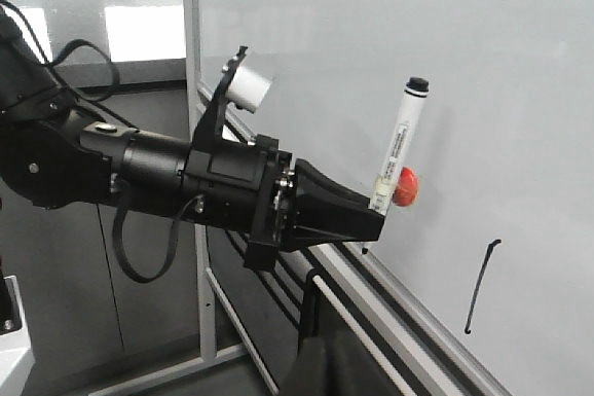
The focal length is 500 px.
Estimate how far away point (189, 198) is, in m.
0.329
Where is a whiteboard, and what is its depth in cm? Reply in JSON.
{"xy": [532, 153], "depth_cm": 31.7}
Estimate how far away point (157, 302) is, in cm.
117.8
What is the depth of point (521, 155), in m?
0.324
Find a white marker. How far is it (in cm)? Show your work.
Position in the image: (416, 90)
Edge pixels: (376, 210), (420, 78)
Size in the image = sqrt((420 - 376)^2 + (210 - 78)^2) = 139 px
True size ≈ 9.3 cm
Depth = focal length * true size / size in the image = 500 * 9.3 / 139 = 33.5 cm
